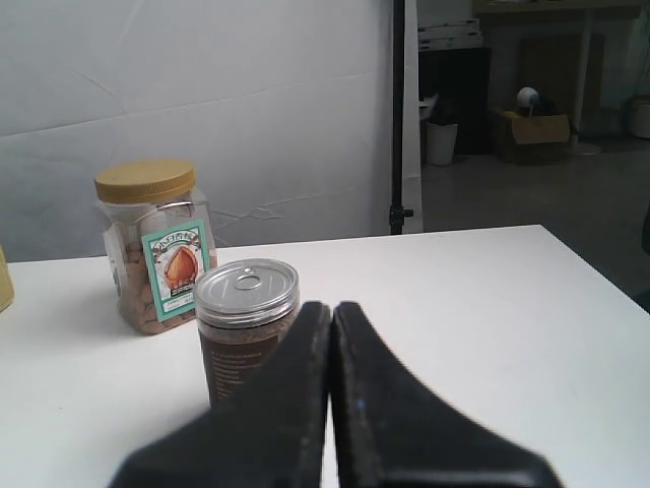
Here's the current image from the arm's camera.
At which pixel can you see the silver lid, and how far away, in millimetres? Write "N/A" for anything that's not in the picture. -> x=243, y=325, 339 millimetres
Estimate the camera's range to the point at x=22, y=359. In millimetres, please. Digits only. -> 502
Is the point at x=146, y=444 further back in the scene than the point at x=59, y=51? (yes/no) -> No
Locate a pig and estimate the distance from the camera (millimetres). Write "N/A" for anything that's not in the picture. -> N/A
